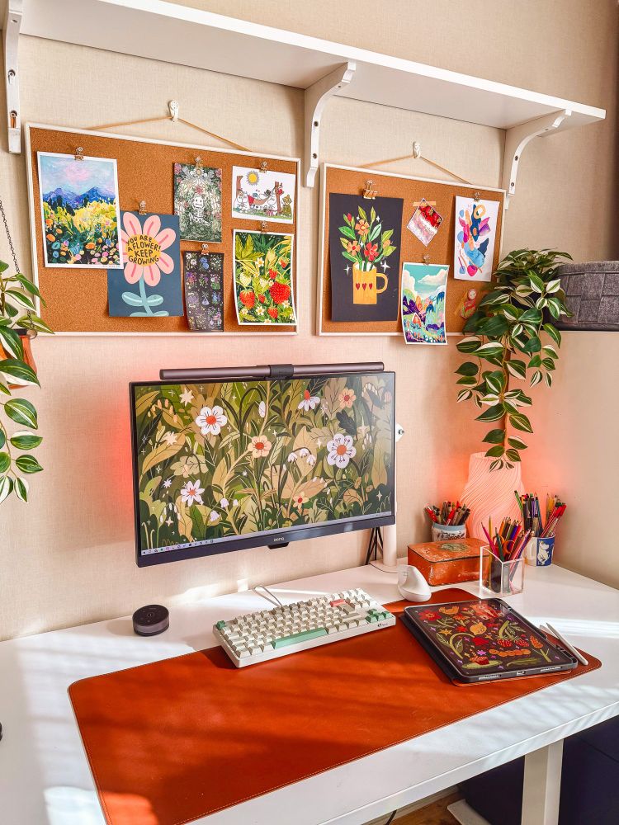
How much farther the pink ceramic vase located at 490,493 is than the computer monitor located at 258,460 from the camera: 1 foot.
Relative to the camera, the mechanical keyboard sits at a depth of 5 feet.
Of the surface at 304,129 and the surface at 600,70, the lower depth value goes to the surface at 304,129.
